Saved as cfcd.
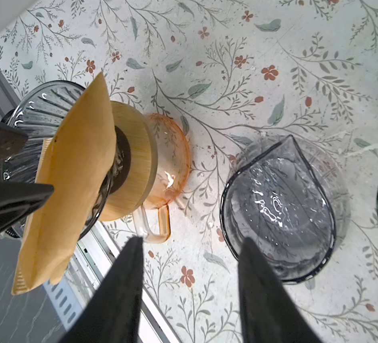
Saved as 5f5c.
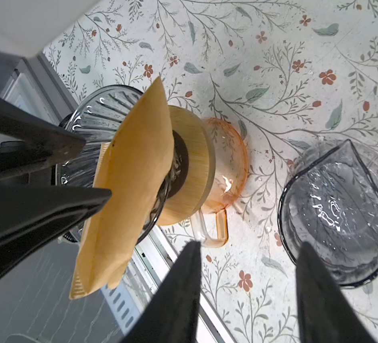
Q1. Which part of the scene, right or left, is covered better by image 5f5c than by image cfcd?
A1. Left

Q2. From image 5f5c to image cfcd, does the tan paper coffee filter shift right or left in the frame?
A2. Left

